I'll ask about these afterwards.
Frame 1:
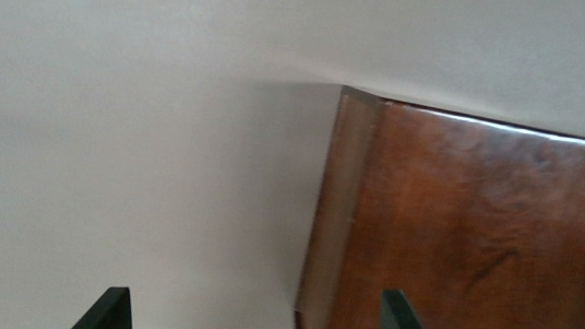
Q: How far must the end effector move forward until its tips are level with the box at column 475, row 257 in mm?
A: 227 mm
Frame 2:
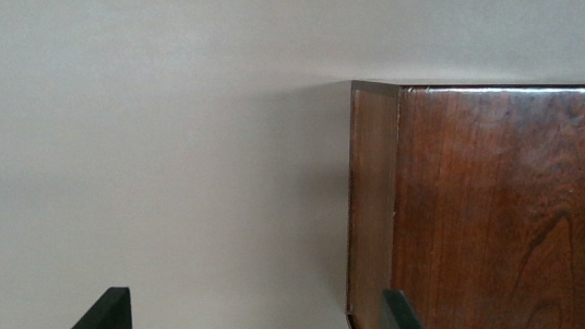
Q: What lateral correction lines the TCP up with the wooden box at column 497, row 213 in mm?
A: 206 mm right
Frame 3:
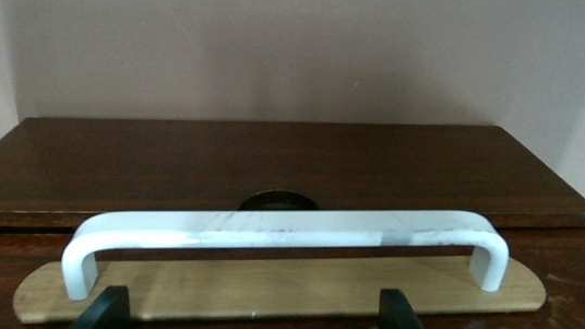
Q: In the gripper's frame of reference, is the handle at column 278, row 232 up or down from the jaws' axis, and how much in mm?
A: 35 mm up
